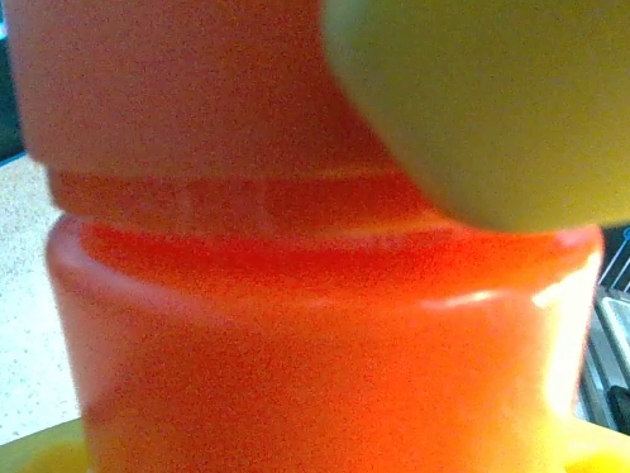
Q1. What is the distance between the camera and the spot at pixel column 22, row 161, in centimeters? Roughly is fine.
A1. Approximately 63 cm.

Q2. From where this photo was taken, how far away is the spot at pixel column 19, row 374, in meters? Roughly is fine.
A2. Approximately 0.37 m.

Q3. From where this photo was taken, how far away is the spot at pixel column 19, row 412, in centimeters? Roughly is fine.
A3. Approximately 35 cm.

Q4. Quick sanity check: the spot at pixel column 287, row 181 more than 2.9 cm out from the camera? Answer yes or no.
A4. Yes.

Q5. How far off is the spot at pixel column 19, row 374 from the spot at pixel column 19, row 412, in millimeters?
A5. Approximately 35 mm.

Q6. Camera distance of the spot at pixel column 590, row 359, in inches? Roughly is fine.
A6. Approximately 21 in.

